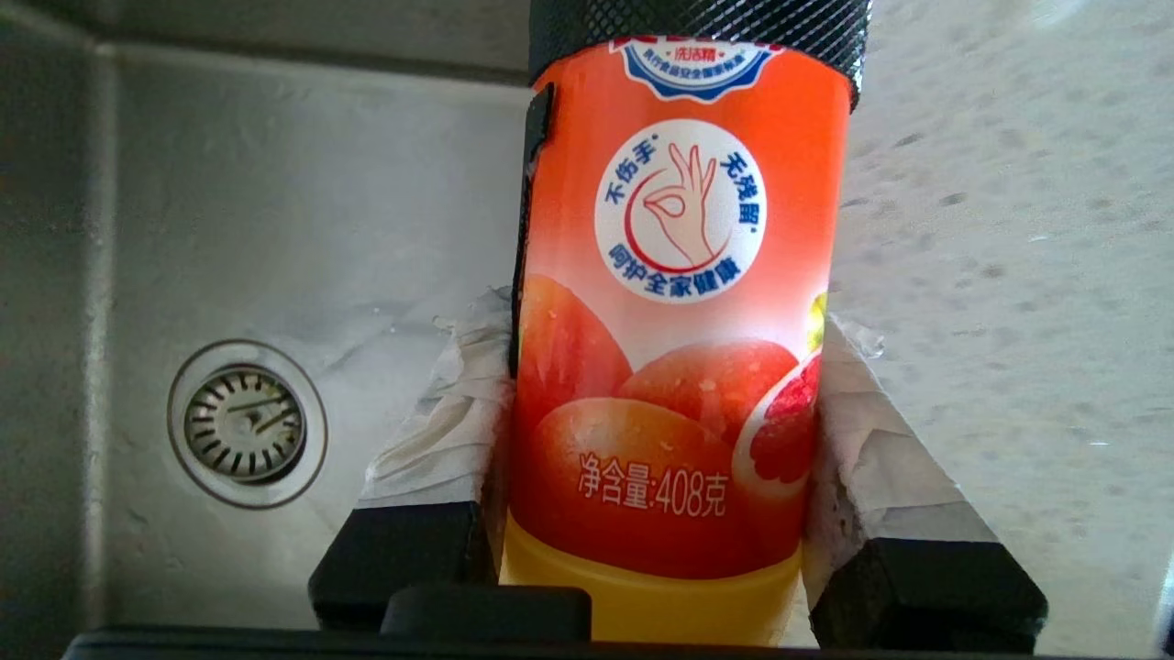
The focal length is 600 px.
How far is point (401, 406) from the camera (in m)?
0.39
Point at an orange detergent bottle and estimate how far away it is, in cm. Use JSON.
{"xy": [674, 248], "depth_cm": 9.2}
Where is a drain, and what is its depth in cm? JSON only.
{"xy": [246, 418], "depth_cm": 39.4}
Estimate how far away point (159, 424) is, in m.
0.40
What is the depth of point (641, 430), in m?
0.09
